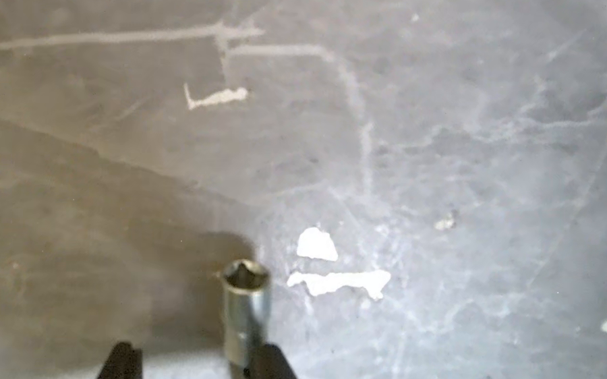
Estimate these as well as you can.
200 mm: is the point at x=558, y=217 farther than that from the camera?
No

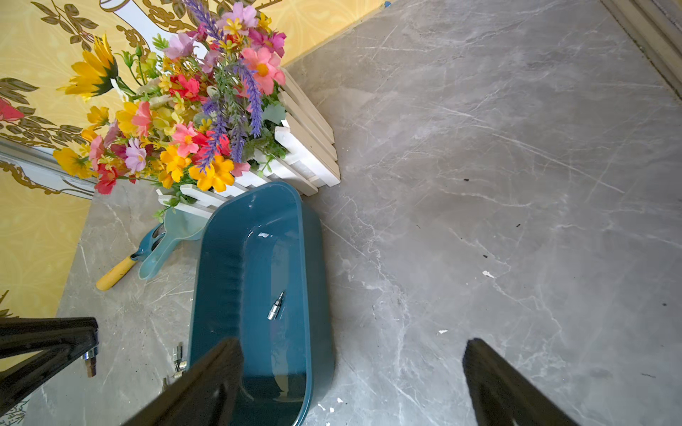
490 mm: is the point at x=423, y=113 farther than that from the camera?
No

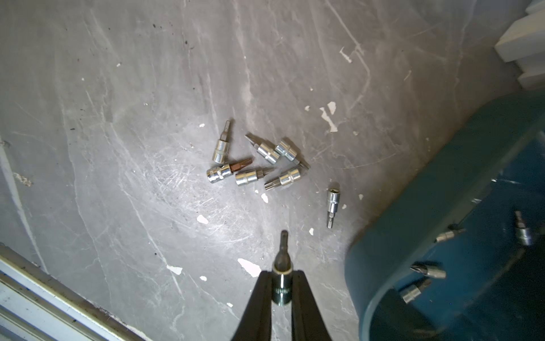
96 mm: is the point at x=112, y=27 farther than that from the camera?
Yes

